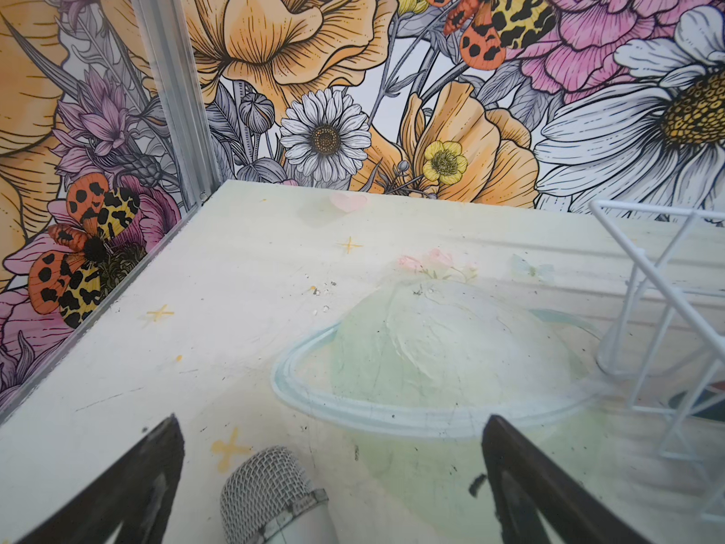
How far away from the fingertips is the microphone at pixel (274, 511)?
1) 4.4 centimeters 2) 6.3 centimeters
2
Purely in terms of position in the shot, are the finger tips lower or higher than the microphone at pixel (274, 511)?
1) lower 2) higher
2
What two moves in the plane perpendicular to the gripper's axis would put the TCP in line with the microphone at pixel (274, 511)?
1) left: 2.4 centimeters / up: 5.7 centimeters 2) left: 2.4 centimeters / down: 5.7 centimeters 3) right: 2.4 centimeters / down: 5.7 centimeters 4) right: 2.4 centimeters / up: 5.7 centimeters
2
